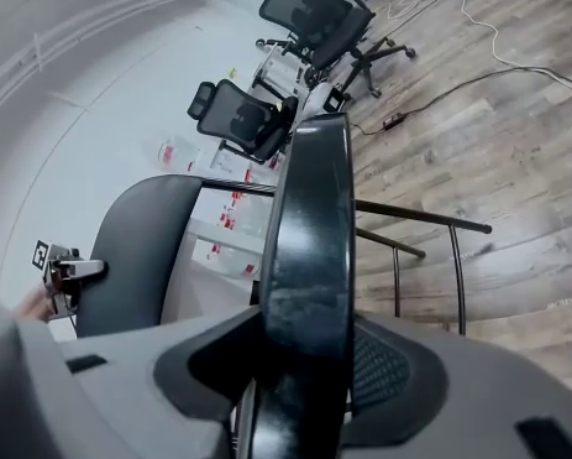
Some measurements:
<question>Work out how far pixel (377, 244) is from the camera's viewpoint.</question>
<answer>about 76.5 cm</answer>
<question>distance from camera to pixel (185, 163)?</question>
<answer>about 139.5 cm</answer>
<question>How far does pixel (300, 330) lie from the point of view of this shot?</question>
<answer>about 8.5 cm</answer>
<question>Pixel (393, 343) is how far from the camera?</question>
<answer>about 6.2 cm</answer>
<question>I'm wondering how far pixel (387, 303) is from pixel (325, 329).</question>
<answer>about 71.1 cm</answer>
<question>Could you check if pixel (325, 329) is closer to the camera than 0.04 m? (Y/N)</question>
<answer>N</answer>
